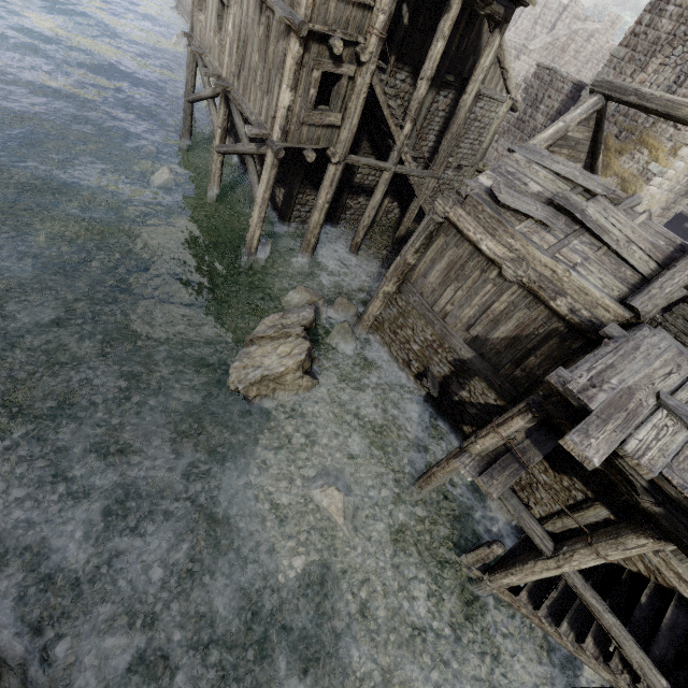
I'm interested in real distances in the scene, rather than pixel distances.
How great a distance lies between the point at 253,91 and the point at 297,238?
5.53 m

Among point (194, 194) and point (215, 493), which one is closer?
point (215, 493)

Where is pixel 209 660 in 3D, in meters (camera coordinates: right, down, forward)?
(-2.31, 5.42, 5.89)

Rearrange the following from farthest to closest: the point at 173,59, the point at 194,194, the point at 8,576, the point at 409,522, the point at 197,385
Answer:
the point at 173,59, the point at 194,194, the point at 197,385, the point at 409,522, the point at 8,576

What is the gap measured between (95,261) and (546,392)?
1353 centimetres

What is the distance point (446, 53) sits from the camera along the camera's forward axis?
12.8 meters

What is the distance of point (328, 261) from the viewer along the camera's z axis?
576 inches

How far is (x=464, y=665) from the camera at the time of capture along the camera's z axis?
686 centimetres

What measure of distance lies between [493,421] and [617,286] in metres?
3.64

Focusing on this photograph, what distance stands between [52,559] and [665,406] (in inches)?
411

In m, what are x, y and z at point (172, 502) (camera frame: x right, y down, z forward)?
(-3.64, 3.37, 7.31)

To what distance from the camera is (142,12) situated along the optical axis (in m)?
30.7

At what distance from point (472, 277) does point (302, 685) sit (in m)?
9.04

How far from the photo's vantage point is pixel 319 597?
6980 millimetres

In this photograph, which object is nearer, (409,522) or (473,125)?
(409,522)

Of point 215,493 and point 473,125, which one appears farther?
point 473,125

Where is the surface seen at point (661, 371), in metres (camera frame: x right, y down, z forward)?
(5.18, 0.45, 5.61)

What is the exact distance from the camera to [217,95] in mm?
13234

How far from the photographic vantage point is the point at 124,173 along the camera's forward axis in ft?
48.3

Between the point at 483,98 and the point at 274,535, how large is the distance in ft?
61.0

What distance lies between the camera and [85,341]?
9133 millimetres

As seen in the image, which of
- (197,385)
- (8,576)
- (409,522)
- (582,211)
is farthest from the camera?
(197,385)

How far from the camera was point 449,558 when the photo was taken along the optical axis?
8117 mm
